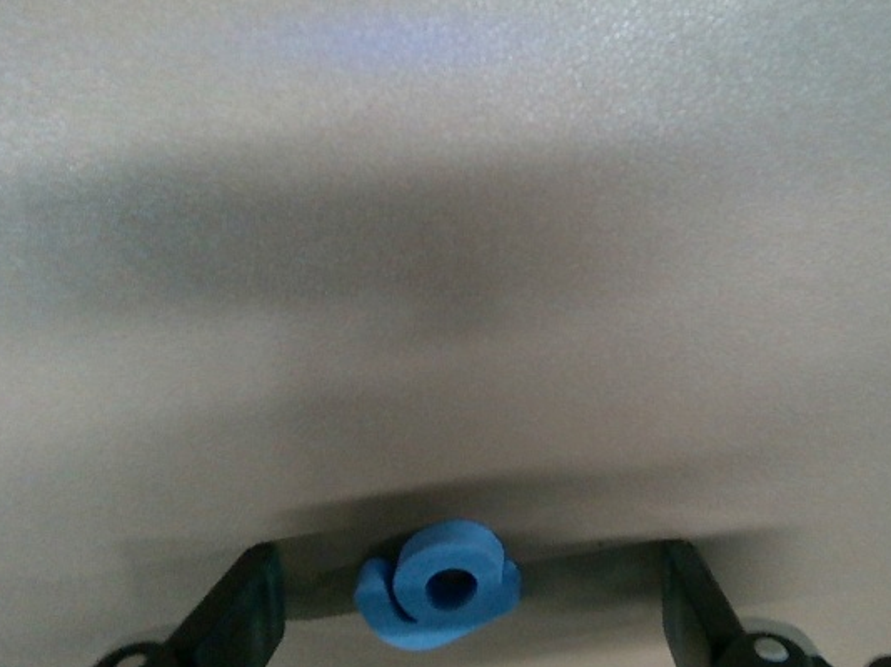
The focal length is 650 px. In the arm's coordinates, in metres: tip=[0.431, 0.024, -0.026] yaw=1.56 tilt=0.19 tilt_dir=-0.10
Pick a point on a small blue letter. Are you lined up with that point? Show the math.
Small blue letter: at (437, 586)
Going straight down, the gripper lands at: (473, 554)
Gap right in the image ≈ -0.006 m
Gap up in the image ≈ 0.008 m, ignoring height (the point only appears below the landing spot because of the viewpoint)
Image right, in the arm's axes = (cos(yaw), sin(yaw)) = (cos(1.56), sin(1.56)) = (0.011, 1.000)
Image up, in the arm's axes = (-sin(yaw), cos(yaw)) = (-1.000, 0.011)
Move = gap right × image right + gap up × image up = -0.006 × (0.011, 1.000) + 0.008 × (-1.000, 0.011) = (-0.008, -0.006) m
Target = tip + move = (0.431, 0.024) + (-0.008, -0.006) = (0.423, 0.018) m
Distance to move = √((-0.008)² + (-0.006)²) = 0.010 m
Lined up (within 0.02 m)? 0.010 < 0.02, so yes
